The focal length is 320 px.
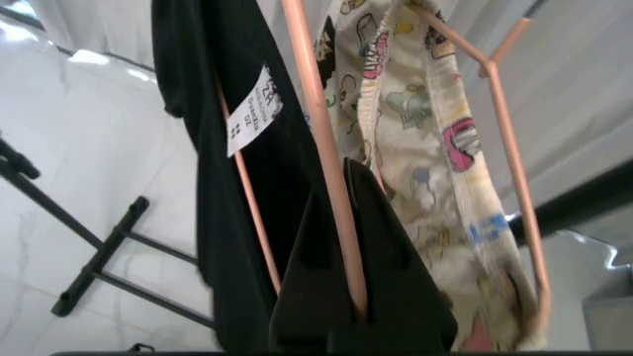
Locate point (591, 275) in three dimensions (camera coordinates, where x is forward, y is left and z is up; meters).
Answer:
(1.357, -1.184, -0.420)

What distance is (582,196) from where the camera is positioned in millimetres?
196

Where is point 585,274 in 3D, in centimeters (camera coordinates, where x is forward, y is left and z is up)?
(135.5, -115.2, -41.5)

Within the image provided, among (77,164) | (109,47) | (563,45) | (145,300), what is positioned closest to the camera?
(563,45)

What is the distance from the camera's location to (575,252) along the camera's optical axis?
1389 millimetres

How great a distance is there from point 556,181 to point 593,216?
1.253 meters

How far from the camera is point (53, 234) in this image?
3.290ft

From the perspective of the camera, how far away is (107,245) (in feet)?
3.281

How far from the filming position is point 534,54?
0.860 m

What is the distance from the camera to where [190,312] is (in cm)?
97.5

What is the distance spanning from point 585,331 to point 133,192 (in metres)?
1.782

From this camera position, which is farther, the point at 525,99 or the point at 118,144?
the point at 118,144

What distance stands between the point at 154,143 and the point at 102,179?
22.0cm

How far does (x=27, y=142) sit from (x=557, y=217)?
1518 mm

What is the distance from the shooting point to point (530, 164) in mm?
1172

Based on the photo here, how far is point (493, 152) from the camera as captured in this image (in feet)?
3.923

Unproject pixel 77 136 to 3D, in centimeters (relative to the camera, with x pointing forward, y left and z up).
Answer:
(117.9, 88.8, 15.1)

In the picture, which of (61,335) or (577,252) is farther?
(577,252)

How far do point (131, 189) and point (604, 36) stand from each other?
1.461 meters

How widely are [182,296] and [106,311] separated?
21.3 centimetres

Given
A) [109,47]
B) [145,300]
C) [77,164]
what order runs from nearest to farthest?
[145,300], [77,164], [109,47]

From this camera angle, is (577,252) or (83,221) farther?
(577,252)

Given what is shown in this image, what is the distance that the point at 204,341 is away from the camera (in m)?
0.948
